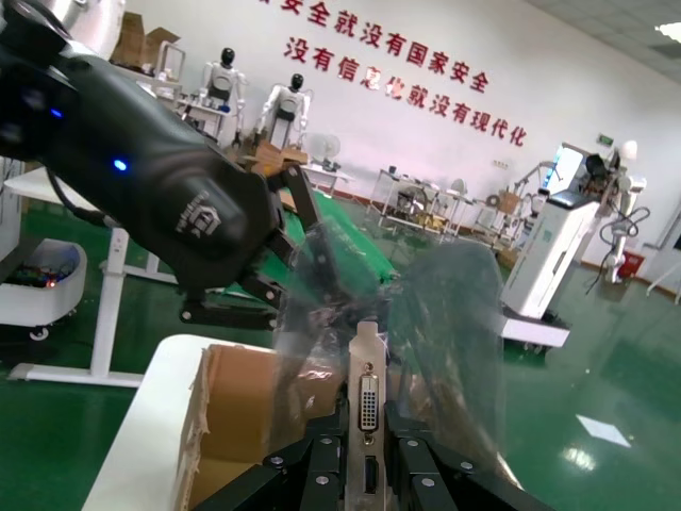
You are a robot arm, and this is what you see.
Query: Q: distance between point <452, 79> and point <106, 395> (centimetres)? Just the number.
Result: 674.0
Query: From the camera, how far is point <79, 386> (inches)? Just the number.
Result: 58.5
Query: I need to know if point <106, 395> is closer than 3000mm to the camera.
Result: yes
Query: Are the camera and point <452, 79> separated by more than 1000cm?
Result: no
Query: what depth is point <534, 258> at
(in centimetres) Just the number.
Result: 304.5
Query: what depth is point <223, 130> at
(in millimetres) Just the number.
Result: 5849
